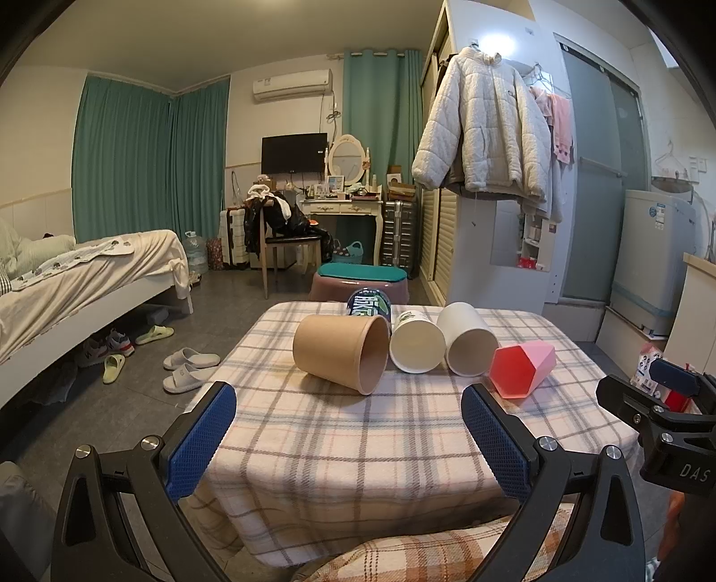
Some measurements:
[request] Which of these is closer to the viewer: the stool located at 336,281 or the brown paper cup located at 344,350?
[reply] the brown paper cup
[request] the brown paper cup located at 344,350 how wide
A rough figure will do.
[reply] 74 millimetres
[request] please estimate depth for the plain white cylindrical cup located at 470,342
A rough figure will do.
[reply] 311 millimetres
[request] How big is the brown paper cup located at 344,350 along its longest side? A rough figure will do.
[reply] 116 millimetres
